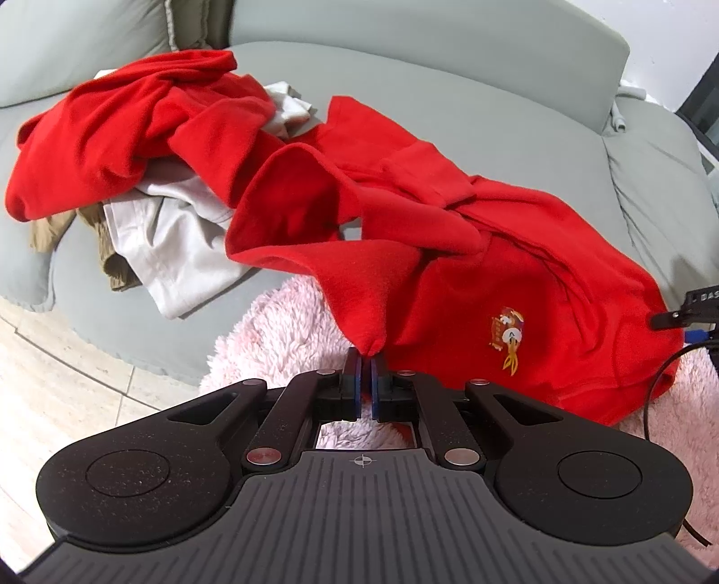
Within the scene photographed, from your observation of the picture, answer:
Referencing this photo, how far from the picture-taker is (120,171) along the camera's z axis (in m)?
0.171

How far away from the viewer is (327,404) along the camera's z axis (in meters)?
0.096

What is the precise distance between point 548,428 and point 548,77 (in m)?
0.742

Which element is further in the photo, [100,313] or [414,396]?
[100,313]

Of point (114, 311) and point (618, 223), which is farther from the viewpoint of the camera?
point (618, 223)

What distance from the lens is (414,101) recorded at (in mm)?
470

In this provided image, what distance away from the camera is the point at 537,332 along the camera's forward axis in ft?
0.812

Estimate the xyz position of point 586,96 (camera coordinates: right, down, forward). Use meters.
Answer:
(0.486, -0.408, 0.536)

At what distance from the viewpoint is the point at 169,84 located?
18.8 cm

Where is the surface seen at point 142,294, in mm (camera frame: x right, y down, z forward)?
(-200, 11, 252)

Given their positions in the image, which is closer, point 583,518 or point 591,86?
point 583,518

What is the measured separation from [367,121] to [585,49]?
0.548m

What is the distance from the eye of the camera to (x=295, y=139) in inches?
13.72

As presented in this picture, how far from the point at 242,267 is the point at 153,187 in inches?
3.75

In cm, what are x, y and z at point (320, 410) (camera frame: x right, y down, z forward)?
(-1.4, 3.9, 9.5)

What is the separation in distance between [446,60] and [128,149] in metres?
0.613

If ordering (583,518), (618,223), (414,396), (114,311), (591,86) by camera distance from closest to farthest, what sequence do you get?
(583,518) < (414,396) < (114,311) < (618,223) < (591,86)

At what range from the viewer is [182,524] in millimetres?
38

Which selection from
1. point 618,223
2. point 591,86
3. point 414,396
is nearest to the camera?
point 414,396

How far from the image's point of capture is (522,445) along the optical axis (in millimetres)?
61

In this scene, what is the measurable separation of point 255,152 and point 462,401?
0.634ft

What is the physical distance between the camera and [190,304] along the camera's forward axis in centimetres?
23.8

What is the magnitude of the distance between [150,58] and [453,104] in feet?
1.474
